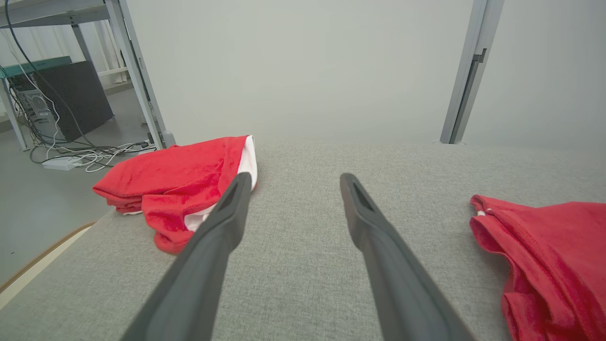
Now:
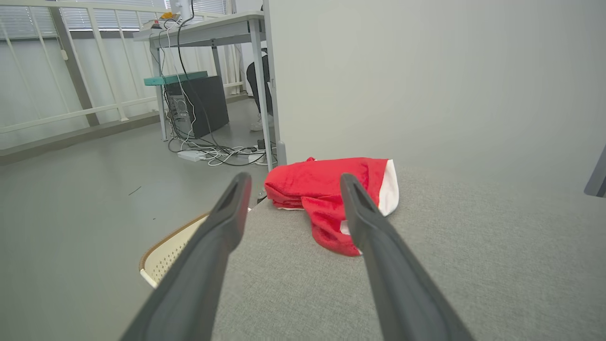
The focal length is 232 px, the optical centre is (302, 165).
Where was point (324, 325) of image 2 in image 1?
out of view
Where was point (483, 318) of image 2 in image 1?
[319, 289]
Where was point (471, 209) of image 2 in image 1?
[330, 174]
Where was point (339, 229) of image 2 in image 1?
[183, 226]
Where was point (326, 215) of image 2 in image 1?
[163, 213]
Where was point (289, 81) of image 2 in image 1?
[159, 59]
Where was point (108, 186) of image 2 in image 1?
out of view
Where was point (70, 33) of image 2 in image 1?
out of view
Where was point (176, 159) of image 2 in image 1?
[42, 171]
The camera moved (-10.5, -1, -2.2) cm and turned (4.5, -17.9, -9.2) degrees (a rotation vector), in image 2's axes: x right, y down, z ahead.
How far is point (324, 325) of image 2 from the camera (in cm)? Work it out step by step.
In image 1: out of view, so can't triangulate
Depth: about 20.7 cm
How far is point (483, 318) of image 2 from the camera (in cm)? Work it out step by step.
In image 1: (319, 289)
Lens distortion: too large to triangulate
Depth: about 19.5 cm
